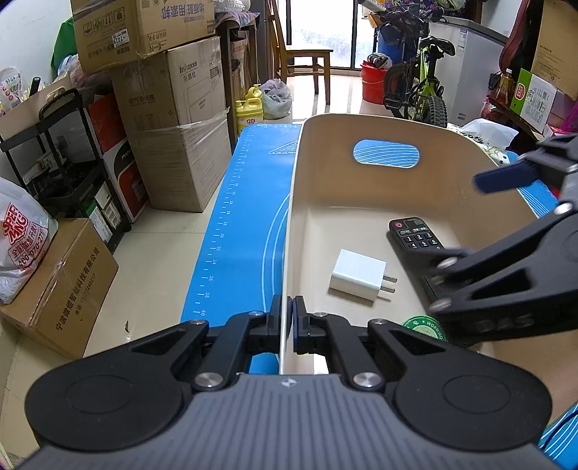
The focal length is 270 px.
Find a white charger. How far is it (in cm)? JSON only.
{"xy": [358, 274], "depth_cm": 23.4}
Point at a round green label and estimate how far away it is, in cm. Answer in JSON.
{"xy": [426, 325], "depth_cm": 20.0}
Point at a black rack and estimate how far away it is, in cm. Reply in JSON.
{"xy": [69, 203], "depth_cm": 64.3}
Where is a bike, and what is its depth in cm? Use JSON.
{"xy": [412, 89], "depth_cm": 88.4}
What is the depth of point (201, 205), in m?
1.006
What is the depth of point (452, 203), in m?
0.287
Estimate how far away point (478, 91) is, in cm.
102.9
